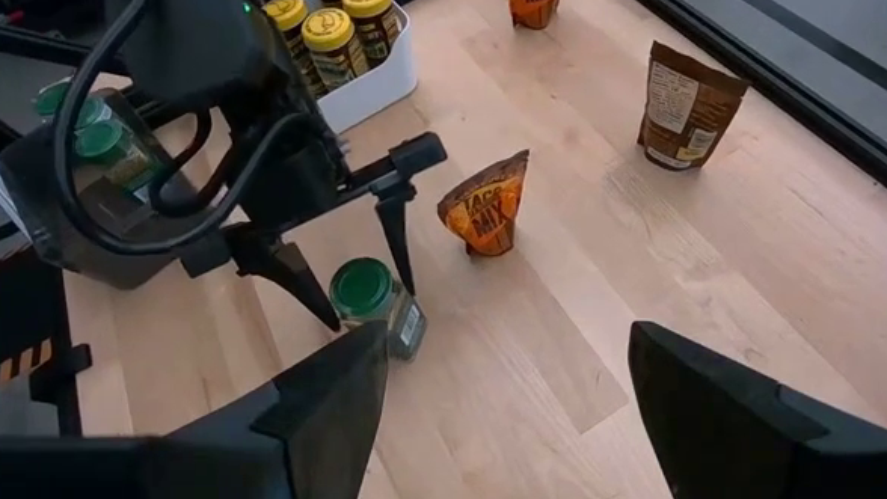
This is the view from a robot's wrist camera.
Operator: A hand sweeping in sideways from the left side of the frame would come level with which one first, the green-lidded jar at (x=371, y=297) or the brown packet at (x=696, y=95)?
Robot: the green-lidded jar
Operator: Which side of the gripper, right or left, faces away from the green-lidded jar in the camera image?
Robot: right
Operator: Is the gripper's horizontal pixel coordinate larger or smaller than the brown packet at (x=696, y=95)'s, when x is measured from the left edge of the camera image?
Robot: smaller
